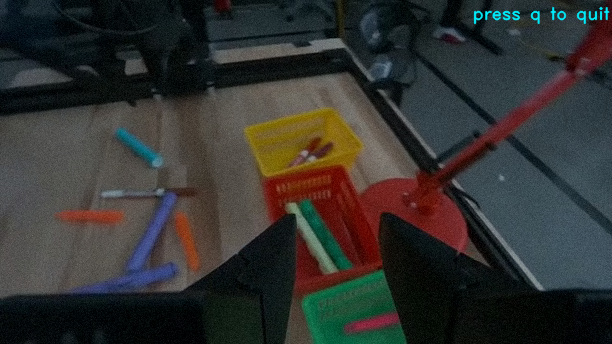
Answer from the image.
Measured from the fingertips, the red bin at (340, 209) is 325 mm away.
